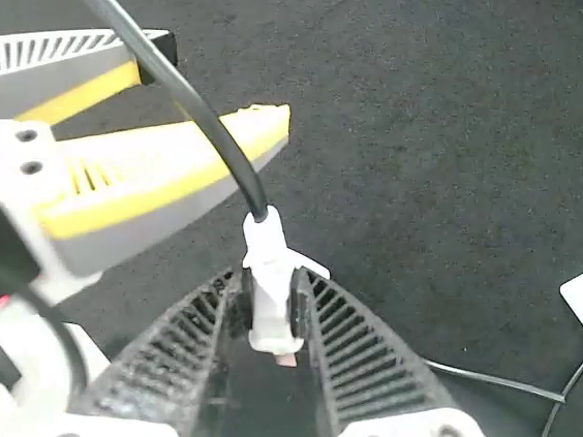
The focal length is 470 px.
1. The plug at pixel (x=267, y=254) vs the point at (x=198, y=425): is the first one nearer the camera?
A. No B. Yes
A
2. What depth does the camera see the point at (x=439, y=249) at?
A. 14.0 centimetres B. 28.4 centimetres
B
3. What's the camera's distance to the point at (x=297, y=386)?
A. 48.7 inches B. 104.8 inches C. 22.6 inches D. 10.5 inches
D
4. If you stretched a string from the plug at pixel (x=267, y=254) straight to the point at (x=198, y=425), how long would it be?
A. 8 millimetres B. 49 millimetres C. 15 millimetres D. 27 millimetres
B
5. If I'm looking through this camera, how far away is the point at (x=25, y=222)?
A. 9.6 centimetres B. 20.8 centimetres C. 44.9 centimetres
A
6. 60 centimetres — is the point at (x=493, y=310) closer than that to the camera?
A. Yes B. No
A
